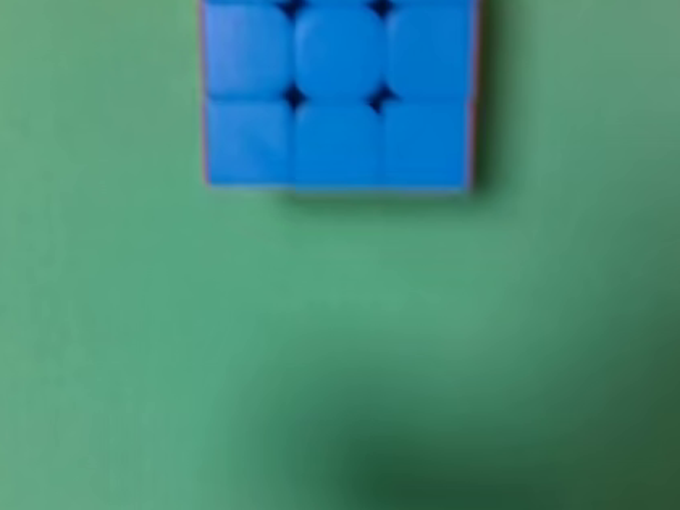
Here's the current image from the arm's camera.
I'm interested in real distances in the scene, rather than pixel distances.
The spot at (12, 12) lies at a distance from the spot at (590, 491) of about 211 millimeters.
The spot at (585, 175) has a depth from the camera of 274 millimeters.
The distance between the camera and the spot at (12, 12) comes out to 258 millimeters.
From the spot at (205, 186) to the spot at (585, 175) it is 104 millimeters.
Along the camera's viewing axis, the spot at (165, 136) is 266 millimeters out.
